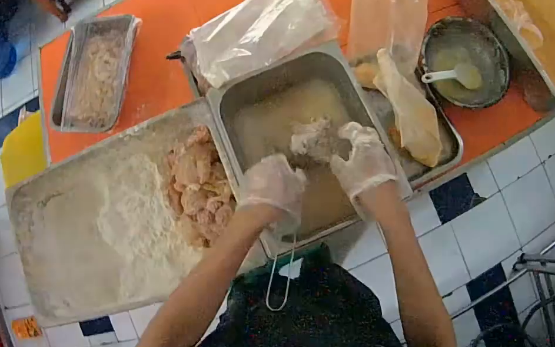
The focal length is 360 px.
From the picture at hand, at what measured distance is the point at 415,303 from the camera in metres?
0.445

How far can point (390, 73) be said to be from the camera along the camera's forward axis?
559 mm

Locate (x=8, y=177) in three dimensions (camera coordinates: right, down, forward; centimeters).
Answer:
(-90.2, 4.2, 98.1)

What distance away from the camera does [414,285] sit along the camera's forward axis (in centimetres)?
45.0

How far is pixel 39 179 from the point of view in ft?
2.224

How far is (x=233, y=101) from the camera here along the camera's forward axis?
2.420 feet

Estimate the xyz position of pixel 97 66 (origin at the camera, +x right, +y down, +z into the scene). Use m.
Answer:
(-0.444, -0.254, 0.784)

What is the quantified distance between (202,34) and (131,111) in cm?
27.5

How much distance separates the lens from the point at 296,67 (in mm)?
728

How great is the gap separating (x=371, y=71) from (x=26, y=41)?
209.2 centimetres

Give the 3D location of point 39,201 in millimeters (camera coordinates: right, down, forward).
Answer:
(-539, 80, 700)

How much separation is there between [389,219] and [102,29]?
80.2 cm

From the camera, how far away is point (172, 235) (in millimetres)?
722

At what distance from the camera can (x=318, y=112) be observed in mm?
705

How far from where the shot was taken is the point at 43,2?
1.674 meters
